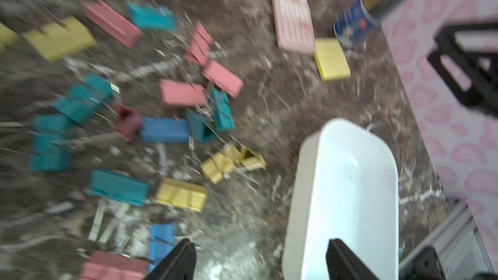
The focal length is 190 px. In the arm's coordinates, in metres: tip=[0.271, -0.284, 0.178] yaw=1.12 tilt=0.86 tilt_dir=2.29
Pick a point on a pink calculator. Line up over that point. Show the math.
Pink calculator: at (295, 37)
Going straight down, the gripper lands at: (207, 222)
Error right in the image ≈ 0.128 m
Error up in the image ≈ 0.294 m
Image right, in the arm's axes = (cos(yaw), sin(yaw)) = (cos(1.12), sin(1.12)) = (0.436, 0.900)
Image up, in the arm's axes = (-sin(yaw), cos(yaw)) = (-0.900, 0.436)
Move = error right × image right + error up × image up = 0.128 × (0.436, 0.900) + 0.294 × (-0.900, 0.436) = (-0.209, 0.243) m
Goal = tip + move = (0.271, -0.284) + (-0.209, 0.243) = (0.062, -0.041) m
Length of the move = √((-0.209)² + 0.243²) = 0.321 m
Lined up already (within 0.02 m)? 0.321 ≥ 0.02, so no
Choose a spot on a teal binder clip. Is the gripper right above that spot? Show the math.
Teal binder clip: at (223, 120)
Going straight down, the gripper lands at: (207, 222)
Error right in the image ≈ 0.007 m
Error up in the image ≈ 0.125 m
Image right, in the arm's axes = (cos(yaw), sin(yaw)) = (cos(1.12), sin(1.12)) = (0.436, 0.900)
Image up, in the arm's axes = (-sin(yaw), cos(yaw)) = (-0.900, 0.436)
Move = error right × image right + error up × image up = 0.007 × (0.436, 0.900) + 0.125 × (-0.900, 0.436) = (-0.109, 0.061) m
Goal = tip + move = (0.271, -0.284) + (-0.109, 0.061) = (0.162, -0.223) m
Length of the move = √((-0.109)² + 0.061²) = 0.125 m
Lined up (within 0.02 m)? 0.125 ≥ 0.02, so no
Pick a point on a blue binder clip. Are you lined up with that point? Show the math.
Blue binder clip: at (149, 17)
Going straight down, the gripper lands at: (207, 222)
Error right in the image ≈ -0.098 m
Error up in the image ≈ 0.237 m
Image right, in the arm's axes = (cos(yaw), sin(yaw)) = (cos(1.12), sin(1.12)) = (0.436, 0.900)
Image up, in the arm's axes = (-sin(yaw), cos(yaw)) = (-0.900, 0.436)
Move = error right × image right + error up × image up = -0.098 × (0.436, 0.900) + 0.237 × (-0.900, 0.436) = (-0.256, 0.015) m
Goal = tip + move = (0.271, -0.284) + (-0.256, 0.015) = (0.015, -0.269) m
Length of the move = √((-0.256)² + 0.015²) = 0.256 m
Lined up (within 0.02 m)? 0.256 ≥ 0.02, so no
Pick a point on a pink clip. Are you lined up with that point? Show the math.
Pink clip: at (101, 14)
Going straight down, the gripper lands at: (207, 222)
Error right in the image ≈ -0.147 m
Error up in the image ≈ 0.222 m
Image right, in the arm's axes = (cos(yaw), sin(yaw)) = (cos(1.12), sin(1.12)) = (0.436, 0.900)
Image up, in the arm's axes = (-sin(yaw), cos(yaw)) = (-0.900, 0.436)
Move = error right × image right + error up × image up = -0.147 × (0.436, 0.900) + 0.222 × (-0.900, 0.436) = (-0.264, -0.036) m
Goal = tip + move = (0.271, -0.284) + (-0.264, -0.036) = (0.007, -0.320) m
Length of the move = √((-0.264)² + (-0.036)²) = 0.266 m
Lined up (within 0.02 m)? 0.266 ≥ 0.02, so no
